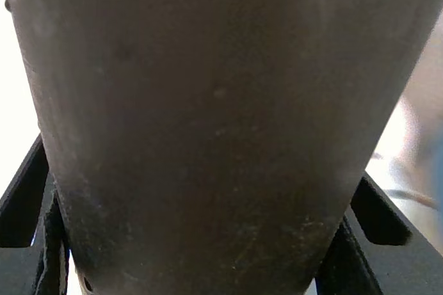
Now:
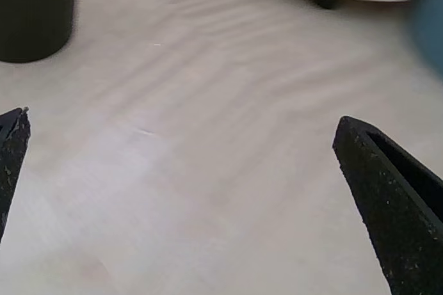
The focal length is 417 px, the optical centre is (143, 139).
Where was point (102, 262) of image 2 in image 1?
out of view
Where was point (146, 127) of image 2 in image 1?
out of view
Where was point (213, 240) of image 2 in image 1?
out of view
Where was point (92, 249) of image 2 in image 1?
out of view
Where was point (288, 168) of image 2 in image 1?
out of view
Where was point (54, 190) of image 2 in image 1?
out of view
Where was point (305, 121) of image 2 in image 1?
out of view
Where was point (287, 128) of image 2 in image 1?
out of view
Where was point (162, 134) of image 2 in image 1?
out of view
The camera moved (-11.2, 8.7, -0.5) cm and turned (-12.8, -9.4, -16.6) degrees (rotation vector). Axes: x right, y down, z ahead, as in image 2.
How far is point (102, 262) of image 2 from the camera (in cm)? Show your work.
Match in image 1: out of view, so can't triangulate
Depth by eye ≈ 16.8 cm
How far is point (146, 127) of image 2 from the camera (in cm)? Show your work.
Match in image 1: out of view, so can't triangulate
Depth by eye ≈ 21.2 cm
